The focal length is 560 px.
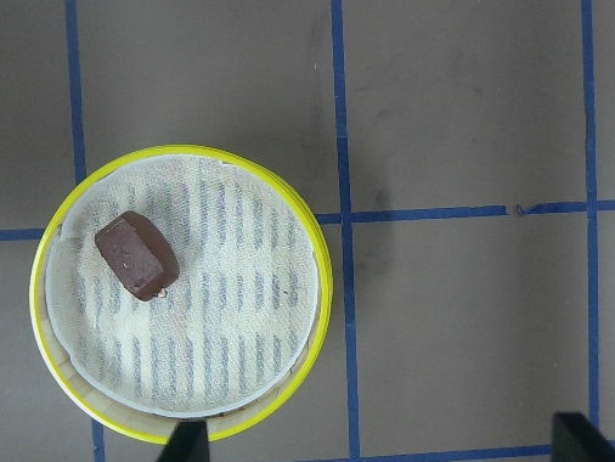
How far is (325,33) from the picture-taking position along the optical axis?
1.699 feet

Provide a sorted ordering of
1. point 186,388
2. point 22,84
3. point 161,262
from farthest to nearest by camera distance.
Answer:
point 22,84, point 186,388, point 161,262

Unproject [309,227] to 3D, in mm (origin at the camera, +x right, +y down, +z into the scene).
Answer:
(2, -2, 425)

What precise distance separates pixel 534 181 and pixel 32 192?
47.2cm

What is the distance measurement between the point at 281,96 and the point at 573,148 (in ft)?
0.927

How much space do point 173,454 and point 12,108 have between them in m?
0.493

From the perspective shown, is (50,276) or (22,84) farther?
(22,84)

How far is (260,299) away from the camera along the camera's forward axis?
0.455 meters

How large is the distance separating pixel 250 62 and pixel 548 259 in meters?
0.340

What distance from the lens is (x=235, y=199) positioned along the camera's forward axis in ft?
1.473

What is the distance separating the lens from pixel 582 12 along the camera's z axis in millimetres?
513

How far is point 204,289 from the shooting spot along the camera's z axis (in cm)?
45.7

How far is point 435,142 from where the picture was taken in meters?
0.525

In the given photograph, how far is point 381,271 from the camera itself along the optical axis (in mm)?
536

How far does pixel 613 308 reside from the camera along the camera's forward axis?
535mm

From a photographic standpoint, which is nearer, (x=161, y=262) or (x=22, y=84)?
(x=161, y=262)

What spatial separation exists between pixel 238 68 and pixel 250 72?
0.038 ft

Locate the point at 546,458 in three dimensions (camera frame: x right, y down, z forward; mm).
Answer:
(237, 227, 549)

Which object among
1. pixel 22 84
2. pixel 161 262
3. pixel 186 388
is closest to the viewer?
pixel 161 262

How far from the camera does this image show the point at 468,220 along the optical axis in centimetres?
53.1

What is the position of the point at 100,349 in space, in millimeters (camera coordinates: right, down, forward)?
(-164, 94, 458)

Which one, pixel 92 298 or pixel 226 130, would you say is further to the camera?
pixel 226 130

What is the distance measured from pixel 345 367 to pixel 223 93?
285mm
